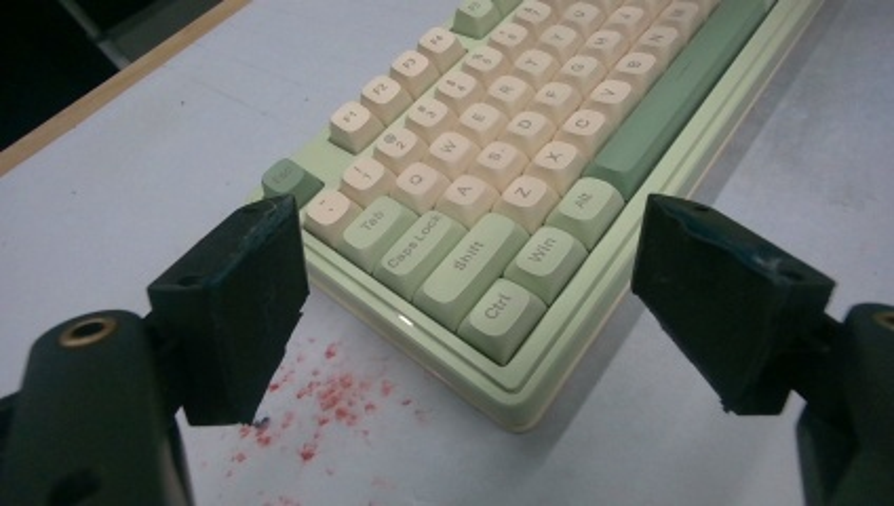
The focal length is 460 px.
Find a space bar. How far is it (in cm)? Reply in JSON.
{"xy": [629, 157], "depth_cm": 15.5}
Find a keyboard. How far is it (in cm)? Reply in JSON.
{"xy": [557, 108], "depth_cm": 17.5}
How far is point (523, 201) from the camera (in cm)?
15.2
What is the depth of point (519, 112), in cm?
18.4
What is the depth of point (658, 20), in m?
0.19
